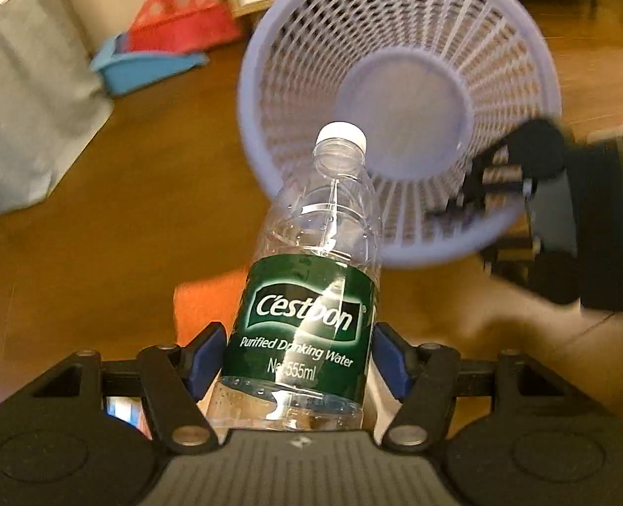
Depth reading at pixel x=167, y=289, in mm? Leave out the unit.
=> 409
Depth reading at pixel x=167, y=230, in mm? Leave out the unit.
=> 460
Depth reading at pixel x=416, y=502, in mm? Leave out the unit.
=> 45
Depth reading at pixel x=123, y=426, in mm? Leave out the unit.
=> 59
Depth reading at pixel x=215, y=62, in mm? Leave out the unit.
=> 713
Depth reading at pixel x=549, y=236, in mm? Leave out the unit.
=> 197
